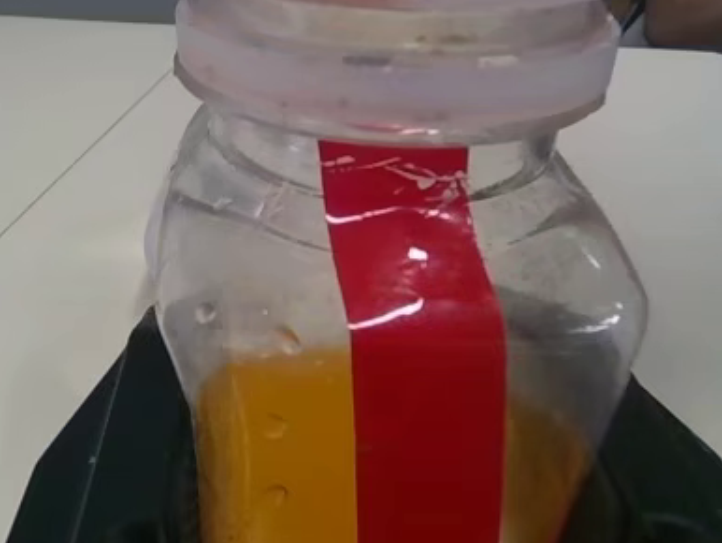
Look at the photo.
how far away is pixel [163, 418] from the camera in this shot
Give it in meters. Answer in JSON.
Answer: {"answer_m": 0.06}
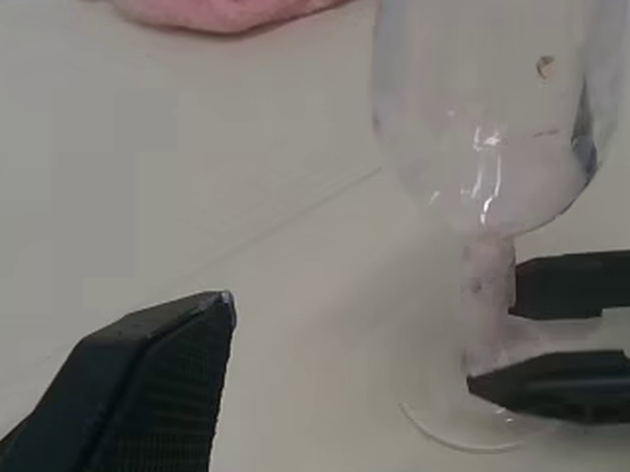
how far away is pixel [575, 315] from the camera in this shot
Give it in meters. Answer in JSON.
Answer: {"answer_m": 0.28}
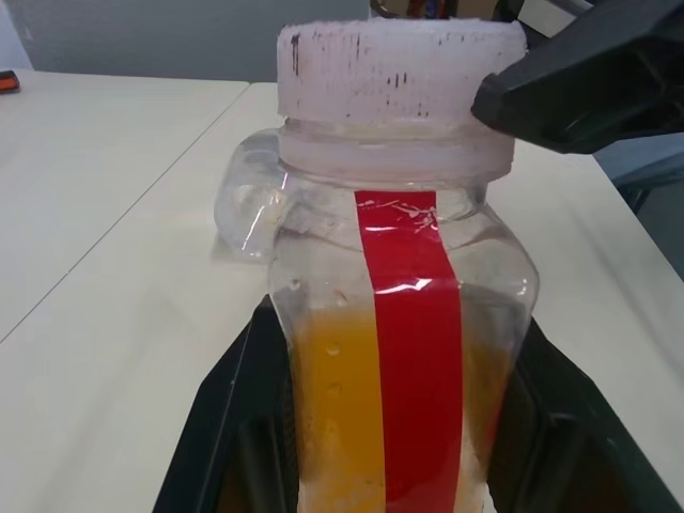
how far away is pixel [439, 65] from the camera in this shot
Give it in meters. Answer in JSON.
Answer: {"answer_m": 0.06}
